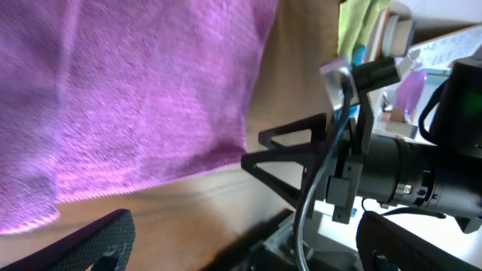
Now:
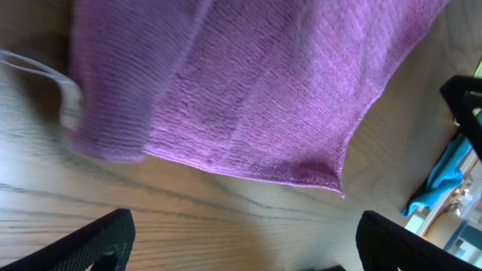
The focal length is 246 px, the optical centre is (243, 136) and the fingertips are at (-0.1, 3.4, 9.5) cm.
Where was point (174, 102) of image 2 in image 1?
[71, 155]
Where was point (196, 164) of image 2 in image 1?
[114, 191]
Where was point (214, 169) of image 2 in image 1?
[132, 188]
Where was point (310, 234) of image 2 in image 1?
[246, 197]
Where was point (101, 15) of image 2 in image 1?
out of view
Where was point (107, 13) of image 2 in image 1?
out of view
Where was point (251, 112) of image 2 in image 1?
[147, 133]
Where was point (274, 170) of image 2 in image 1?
[187, 166]
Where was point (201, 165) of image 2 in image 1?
[120, 190]
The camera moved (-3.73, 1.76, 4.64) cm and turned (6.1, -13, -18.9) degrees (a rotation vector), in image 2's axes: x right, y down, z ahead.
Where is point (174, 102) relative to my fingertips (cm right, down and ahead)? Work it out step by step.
In image 1: (71, 155)
Lens distortion: small
Without the rotation = (71, 155) rotated by (-6.1, 13, 18.9) degrees = (141, 135)
Shift in x = 141 − 174 = -33 px
Pixels from centre = 141 − 243 = -102 px
Depth = (focal length × move right − pixels from centre × move ahead) ÷ shift = (246 × (-3.73) − (-102) × 4.64) ÷ (-33) = (-917.58 − (-473.28)) ÷ (-33) = -444.3 ÷ (-33) = 13.5 cm
Right of the camera = (x − centre x) × depth ÷ focal length = (174 − 243) × 13.5 ÷ 246 = -3.8 cm
Down from the camera = (y − centre y) × depth ÷ focal length = (102 − 136) × 13.5 ÷ 246 = -1.9 cm
Offset = (right, down, depth) − fingertips = (-3.8, -1.9, 13.5) − (-0.1, 3.4, 9.5) = (-3.7, -5.3, 4.0) cm
Between the fingers? no
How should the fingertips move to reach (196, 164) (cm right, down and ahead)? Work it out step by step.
In image 1: (114, 191)
Lens distortion: small
Without the rotation = (114, 191) rotated by (-6.1, 13, 18.9) degrees = (162, 179)
Shift in x = 162 − 196 = -34 px
Pixels from centre = 162 − 243 = -81 px
Depth = (focal length × move right − pixels from centre × move ahead) ÷ shift = (246 × (-3.73) − (-81) × 4.64) ÷ (-34) = (-917.58 − (-375.84)) ÷ (-34) = -541.74 ÷ (-34) = 15.9 cm
Right of the camera = (x − centre x) × depth ÷ focal length = (196 − 243) × 15.9 ÷ 246 = -3.0 cm
Down from the camera = (y − centre y) × depth ÷ focal length = (164 − 136) × 15.9 ÷ 246 = 1.8 cm
Offset = (right, down, depth) − fingertips = (-3.0, 1.8, 15.9) − (-0.1, 3.4, 9.5) = (-2.9, -1.6, 6.4) cm
Between the fingers? no
